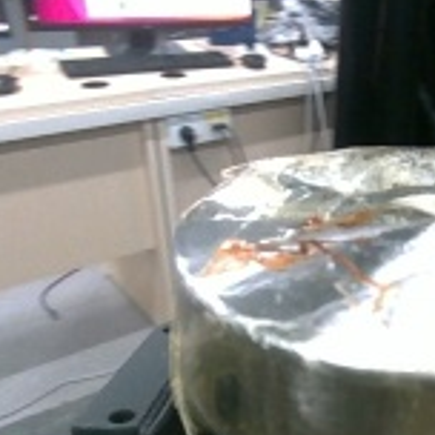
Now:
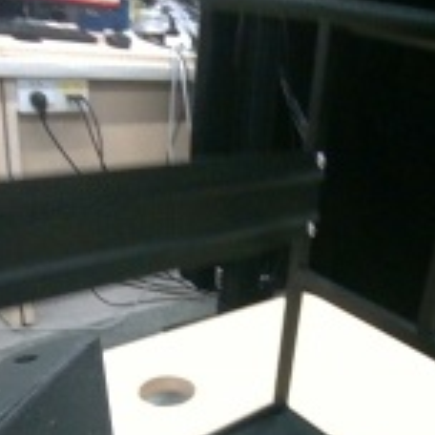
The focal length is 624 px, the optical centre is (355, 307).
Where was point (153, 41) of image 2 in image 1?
[284, 53]
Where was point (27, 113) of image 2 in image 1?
[177, 147]
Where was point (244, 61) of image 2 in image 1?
[381, 80]
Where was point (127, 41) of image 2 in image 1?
[261, 60]
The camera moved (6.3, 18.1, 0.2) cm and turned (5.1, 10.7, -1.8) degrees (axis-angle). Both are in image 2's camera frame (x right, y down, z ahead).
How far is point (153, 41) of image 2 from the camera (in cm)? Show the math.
Same point in image 1: (284, 53)
Lens distortion: small
Without the rotation = (284, 53) rotated by (-5.1, -10.7, 1.8) degrees = (174, 104)
Parallax in y = 104 - 41 = 63 px
Pixels from centre = 104 - 307 = -203 px
Depth = (focal length * move down - pixels from centre * move ahead) / parallax = (624 * 18.1 - (-203) * 0.2) / 63 = (11294.4 - (-40.6)) / 63 = 11335 / 63 = 179.9 cm
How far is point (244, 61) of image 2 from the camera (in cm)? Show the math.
Same point in image 1: (381, 80)
Lens distortion: small
Without the rotation = (381, 80) rotated by (-5.1, -10.7, 1.8) degrees = (271, 139)
Parallax in y = 139 - 61 = 78 px
Pixels from centre = 139 - 307 = -168 px
Depth = (focal length * move down - pixels from centre * move ahead) / parallax = (624 * 18.1 - (-168) * 0.2) / 78 = (11294.4 - (-33.6)) / 78 = 11328 / 78 = 145.2 cm
